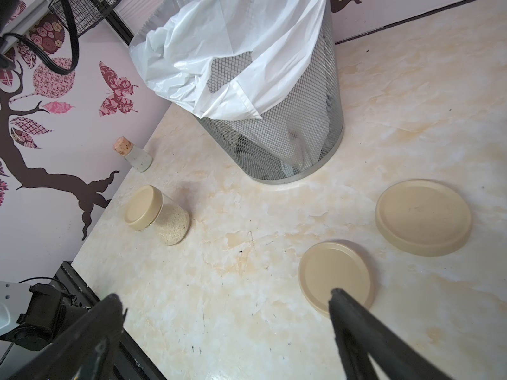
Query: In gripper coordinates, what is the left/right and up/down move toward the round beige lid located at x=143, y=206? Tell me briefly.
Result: Move the gripper 0.154m to the left and 0.124m down.
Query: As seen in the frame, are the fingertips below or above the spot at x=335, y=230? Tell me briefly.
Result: In the frame, the fingertips are below the spot at x=335, y=230.
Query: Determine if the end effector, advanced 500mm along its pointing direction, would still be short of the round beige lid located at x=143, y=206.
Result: No
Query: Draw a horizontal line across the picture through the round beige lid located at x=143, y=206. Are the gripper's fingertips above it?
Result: No.
